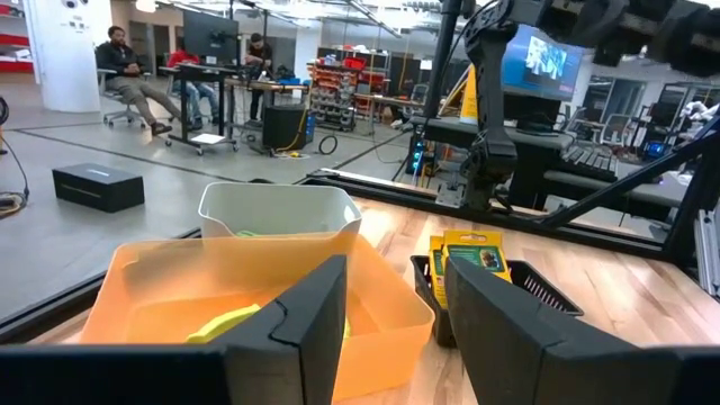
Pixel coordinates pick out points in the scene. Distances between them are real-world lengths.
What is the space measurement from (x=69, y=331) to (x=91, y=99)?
4.527 metres

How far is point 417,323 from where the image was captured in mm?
328

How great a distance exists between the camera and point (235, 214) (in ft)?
1.549

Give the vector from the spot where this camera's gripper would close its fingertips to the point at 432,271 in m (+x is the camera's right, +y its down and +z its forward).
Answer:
(0.066, 0.053, 0.290)

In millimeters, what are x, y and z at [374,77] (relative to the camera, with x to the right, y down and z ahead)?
(122, -1452, 4091)

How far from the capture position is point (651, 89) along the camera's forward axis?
11.673 ft

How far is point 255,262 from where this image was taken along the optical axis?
15.78 inches

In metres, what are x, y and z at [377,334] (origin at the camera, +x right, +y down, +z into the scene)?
(0.011, 0.099, 0.280)

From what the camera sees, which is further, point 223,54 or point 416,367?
point 223,54

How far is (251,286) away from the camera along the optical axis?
40.8 centimetres

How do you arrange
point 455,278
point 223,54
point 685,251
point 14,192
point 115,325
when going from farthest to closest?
point 223,54 > point 14,192 > point 685,251 > point 115,325 > point 455,278

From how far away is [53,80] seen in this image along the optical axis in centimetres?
360.0

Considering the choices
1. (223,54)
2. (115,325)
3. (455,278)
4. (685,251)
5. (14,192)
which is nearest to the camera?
(455,278)

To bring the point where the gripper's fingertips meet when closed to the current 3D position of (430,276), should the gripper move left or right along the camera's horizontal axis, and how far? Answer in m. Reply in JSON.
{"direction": "right", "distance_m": 0.066}

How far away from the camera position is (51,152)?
298.2cm

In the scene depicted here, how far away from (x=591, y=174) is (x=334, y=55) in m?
3.629

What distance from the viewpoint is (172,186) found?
265.6cm

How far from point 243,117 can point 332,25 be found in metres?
1.460

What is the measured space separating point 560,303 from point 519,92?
931 millimetres

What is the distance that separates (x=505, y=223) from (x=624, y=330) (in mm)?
302

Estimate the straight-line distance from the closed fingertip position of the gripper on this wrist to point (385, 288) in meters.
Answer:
0.273

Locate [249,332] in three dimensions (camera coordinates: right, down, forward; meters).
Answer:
(-0.020, 0.022, 0.062)

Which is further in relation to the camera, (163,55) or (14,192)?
(163,55)

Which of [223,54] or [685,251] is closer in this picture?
[685,251]

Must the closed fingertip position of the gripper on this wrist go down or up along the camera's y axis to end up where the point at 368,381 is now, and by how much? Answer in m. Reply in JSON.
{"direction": "down", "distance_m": 0.127}

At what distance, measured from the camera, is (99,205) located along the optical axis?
2182 millimetres

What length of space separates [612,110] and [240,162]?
378.3cm
